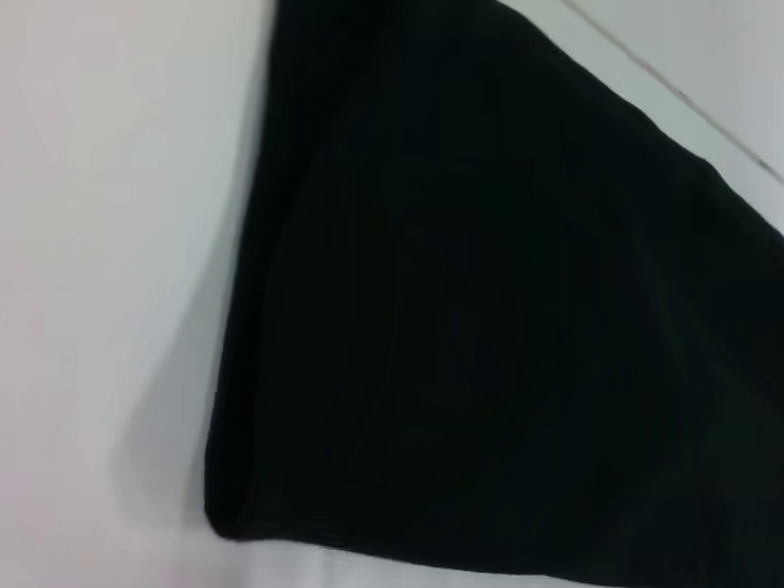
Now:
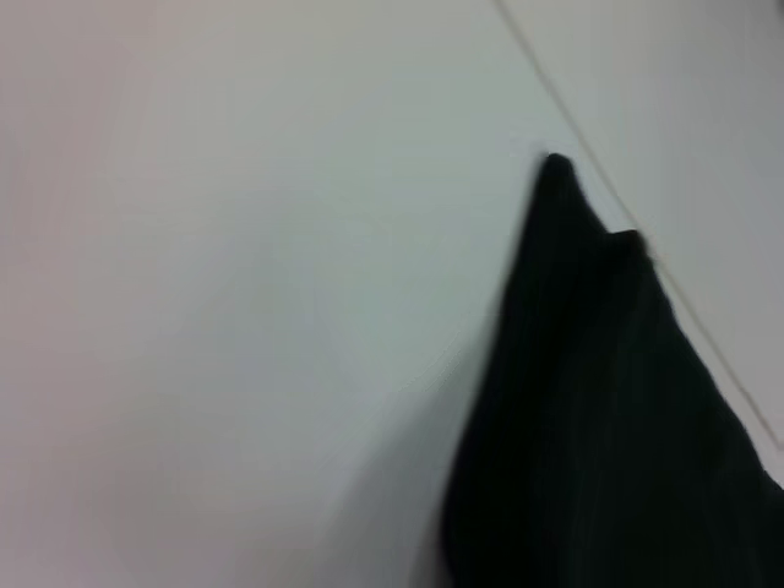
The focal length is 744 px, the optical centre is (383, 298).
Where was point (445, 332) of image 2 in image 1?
[193, 120]
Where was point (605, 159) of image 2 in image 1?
out of view
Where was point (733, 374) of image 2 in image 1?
[623, 53]
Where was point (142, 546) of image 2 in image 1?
out of view
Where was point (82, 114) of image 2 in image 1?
out of view
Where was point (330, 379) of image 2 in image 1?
[37, 213]
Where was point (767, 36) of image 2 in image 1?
out of view
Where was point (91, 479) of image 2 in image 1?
out of view
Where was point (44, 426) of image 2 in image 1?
out of view
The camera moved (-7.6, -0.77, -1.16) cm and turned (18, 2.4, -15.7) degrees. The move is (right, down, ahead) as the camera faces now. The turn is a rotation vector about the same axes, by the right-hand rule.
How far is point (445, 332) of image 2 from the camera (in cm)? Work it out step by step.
Match in image 1: (193, 120)
Lens distortion: small
Corrected for the turn = (193, 120) rotated by (-18, -2.4, 15.7) degrees = (189, 306)
Parallax in x = 189 - 445 = -256 px
Pixels from centre = 189 - 383 = -194 px
Depth = (focal length × move right - pixels from centre × move ahead) / parallax = (744 × (-7.6) - (-194) × (-1.16)) / (-256) = (-5654.4 - 225.04) / (-256) = -5879.44 / (-256) = 23.0 cm
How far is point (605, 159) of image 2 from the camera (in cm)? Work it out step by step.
Match in image 1: out of view, so can't triangulate
Depth by eye ≈ 34.8 cm
